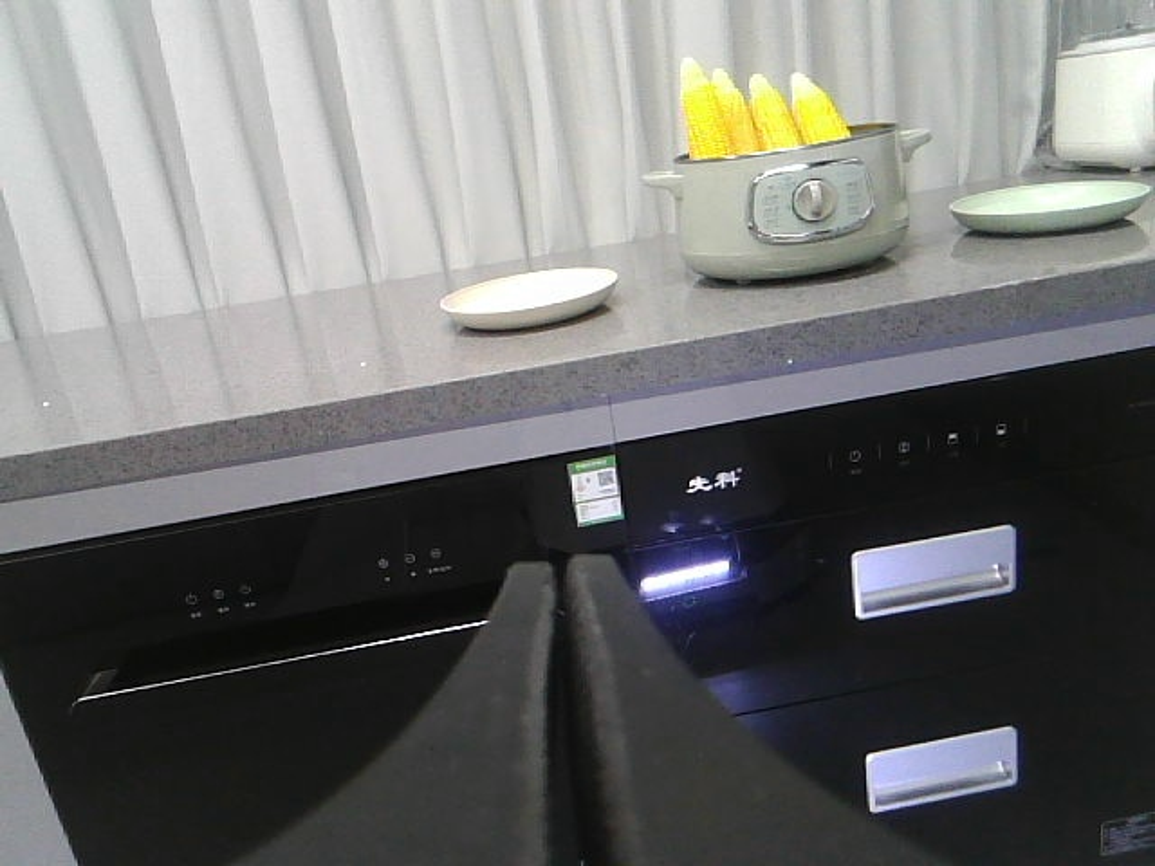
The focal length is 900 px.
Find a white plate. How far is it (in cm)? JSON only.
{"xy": [527, 289], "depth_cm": 105.7}
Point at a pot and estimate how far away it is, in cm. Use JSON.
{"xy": [813, 208], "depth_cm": 86.9}
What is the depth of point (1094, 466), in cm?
87.8
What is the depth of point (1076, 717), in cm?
96.9
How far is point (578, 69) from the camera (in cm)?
133.5
